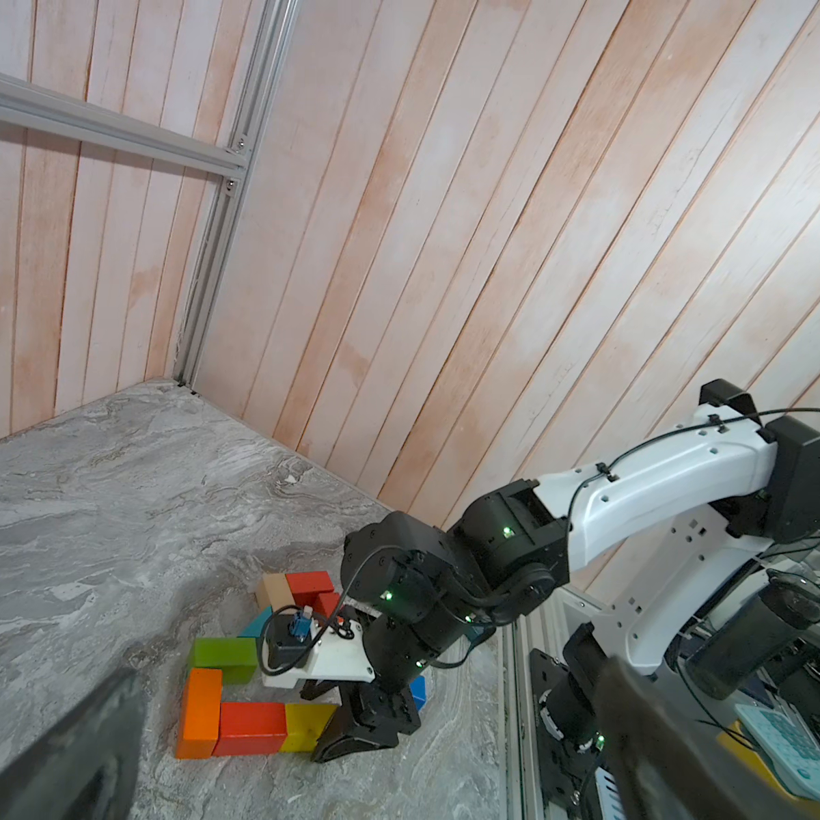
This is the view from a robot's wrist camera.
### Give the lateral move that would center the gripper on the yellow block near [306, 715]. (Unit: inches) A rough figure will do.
left by 2

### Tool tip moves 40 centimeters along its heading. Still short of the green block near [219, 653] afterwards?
no

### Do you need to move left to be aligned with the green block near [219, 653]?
yes

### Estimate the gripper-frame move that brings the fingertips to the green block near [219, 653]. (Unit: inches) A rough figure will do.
left by 6; down by 12; forward by 9

